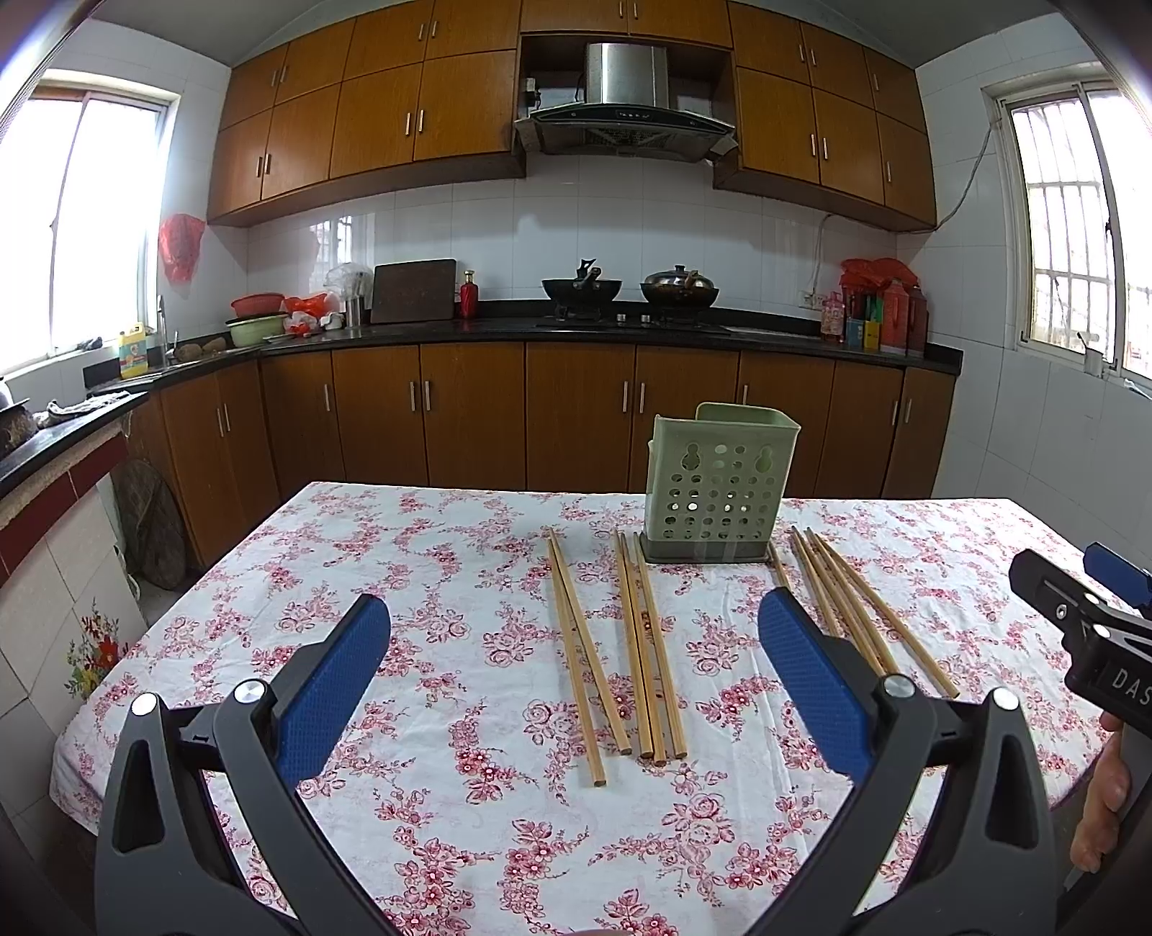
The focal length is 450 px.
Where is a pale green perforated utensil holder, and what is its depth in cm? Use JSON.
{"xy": [718, 469], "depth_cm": 37.0}
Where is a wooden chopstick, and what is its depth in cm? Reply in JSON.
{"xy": [646, 583], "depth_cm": 36.7}
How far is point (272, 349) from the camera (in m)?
1.422
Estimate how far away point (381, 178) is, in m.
1.495
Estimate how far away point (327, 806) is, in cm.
15.6
